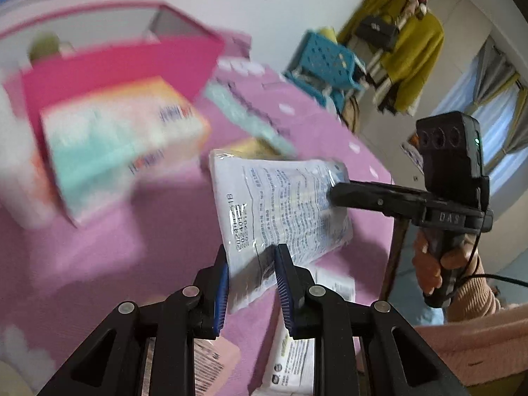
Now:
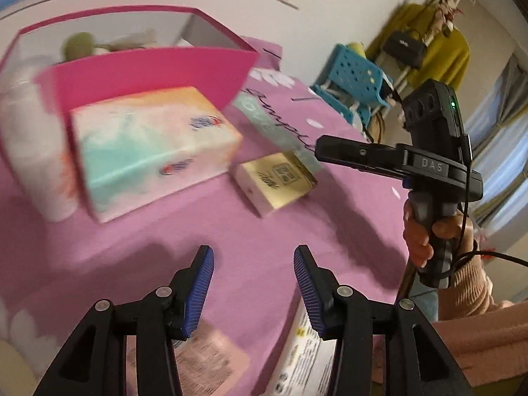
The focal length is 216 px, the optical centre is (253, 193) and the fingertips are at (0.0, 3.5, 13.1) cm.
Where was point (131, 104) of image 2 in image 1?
[99, 102]
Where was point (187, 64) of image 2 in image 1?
[154, 59]
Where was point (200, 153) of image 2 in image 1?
[170, 144]
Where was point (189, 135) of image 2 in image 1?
[158, 128]
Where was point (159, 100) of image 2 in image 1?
[127, 95]
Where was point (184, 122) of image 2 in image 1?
[153, 115]
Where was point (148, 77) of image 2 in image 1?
[115, 74]
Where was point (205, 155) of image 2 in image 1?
[175, 146]
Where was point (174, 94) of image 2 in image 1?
[142, 89]
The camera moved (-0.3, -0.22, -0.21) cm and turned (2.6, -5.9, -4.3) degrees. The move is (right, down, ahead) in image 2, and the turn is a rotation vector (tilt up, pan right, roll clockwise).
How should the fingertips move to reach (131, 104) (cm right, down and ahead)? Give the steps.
Match in image 1: (99, 102)
Lens distortion: too large to triangulate
Depth by eye ≈ 13.9 cm
Right of the camera ≈ -9.5 cm
Down from the camera ≈ -7.0 cm
Offset = (right, down, depth) − fingertips = (-9.5, -7.0, 13.9) − (0.0, 3.5, 13.1) = (-9.5, -10.5, 0.8) cm
Between the fingers? no
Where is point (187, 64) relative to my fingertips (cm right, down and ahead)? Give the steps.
Match in image 1: (154, 59)
Lens distortion: too large to triangulate
Depth by eye ≈ 16.9 cm
Right of the camera ≈ -6.2 cm
Down from the camera ≈ -12.1 cm
Offset = (right, down, depth) − fingertips = (-6.2, -12.1, 16.9) − (0.0, 3.5, 13.1) = (-6.2, -15.6, 3.8) cm
Between the fingers? no
